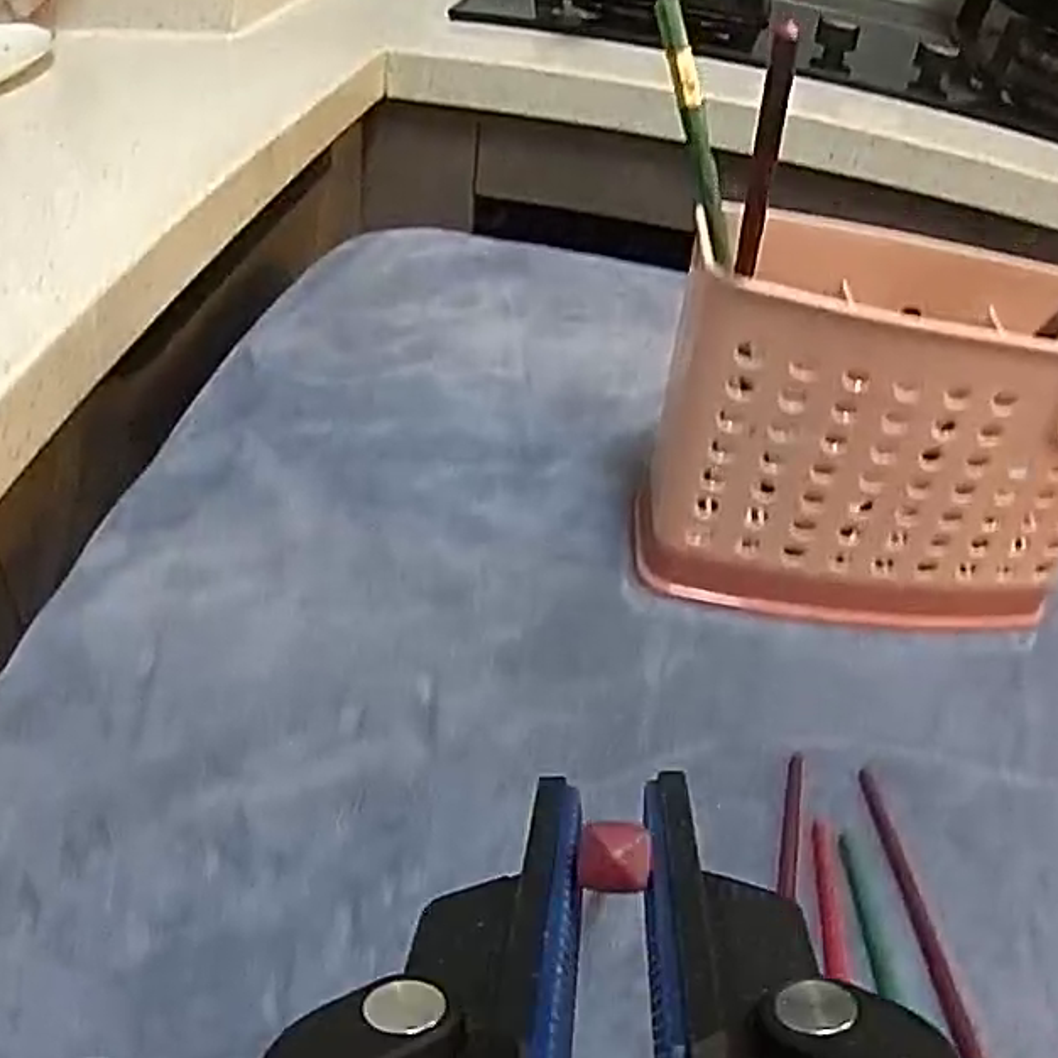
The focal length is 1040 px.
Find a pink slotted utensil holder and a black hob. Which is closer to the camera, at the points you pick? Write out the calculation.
Pink slotted utensil holder: at (874, 448), depth ≈ 36.9 cm
Black hob: at (987, 66), depth ≈ 91.1 cm
Comparison: 36.9 < 91.1
Closer to the camera: pink slotted utensil holder
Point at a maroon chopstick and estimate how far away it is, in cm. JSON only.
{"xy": [921, 913], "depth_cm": 32.4}
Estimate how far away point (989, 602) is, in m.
0.427
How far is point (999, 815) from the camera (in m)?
0.361
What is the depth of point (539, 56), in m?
0.752
